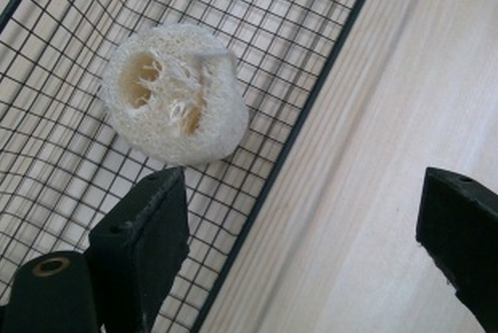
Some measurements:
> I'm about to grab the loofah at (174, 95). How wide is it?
Somewhere near 2.4 inches.
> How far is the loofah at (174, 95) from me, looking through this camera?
It's about 5.9 inches away.
